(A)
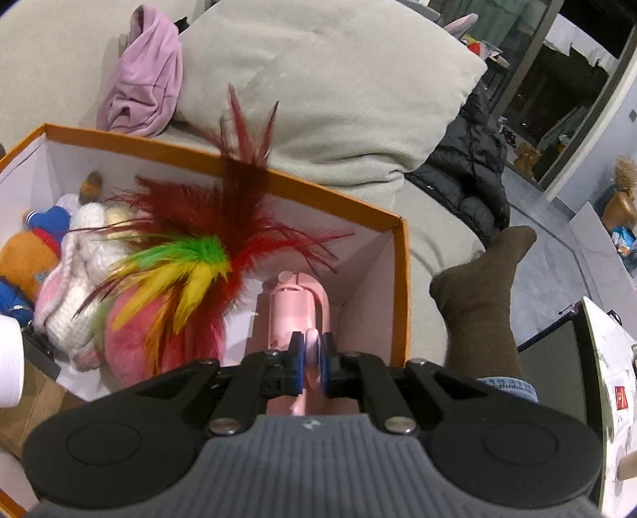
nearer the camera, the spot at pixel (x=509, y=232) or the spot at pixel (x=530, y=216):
The spot at pixel (x=509, y=232)
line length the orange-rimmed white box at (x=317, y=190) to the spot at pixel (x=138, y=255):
0.106 m
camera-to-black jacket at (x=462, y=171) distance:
0.422 m
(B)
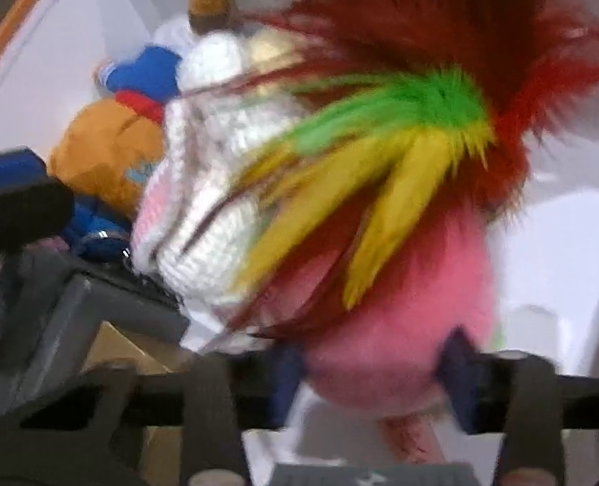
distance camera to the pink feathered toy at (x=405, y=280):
0.112 m
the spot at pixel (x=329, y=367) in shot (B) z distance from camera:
0.116 m
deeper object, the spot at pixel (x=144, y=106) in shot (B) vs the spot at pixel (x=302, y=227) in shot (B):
The spot at pixel (x=144, y=106) in shot (B)
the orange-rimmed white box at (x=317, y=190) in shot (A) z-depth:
0.167 m
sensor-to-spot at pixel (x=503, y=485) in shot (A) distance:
0.033 m
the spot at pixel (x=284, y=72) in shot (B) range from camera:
0.160 m
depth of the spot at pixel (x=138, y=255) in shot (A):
0.138 m
